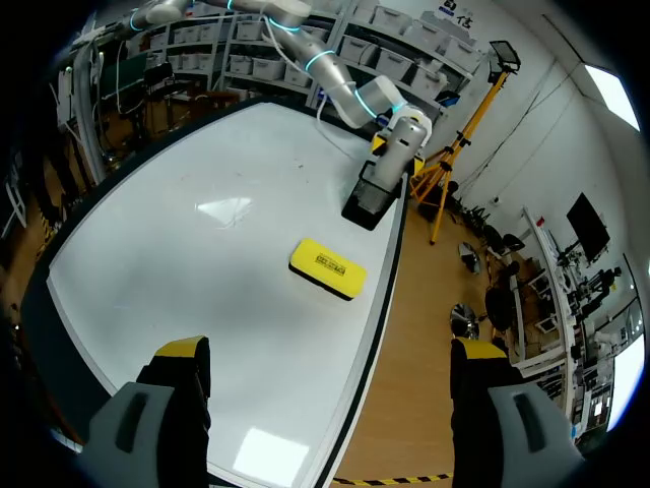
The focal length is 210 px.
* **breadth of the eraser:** 2.1 inches
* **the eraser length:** 4.5 inches
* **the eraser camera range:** 12.1 inches
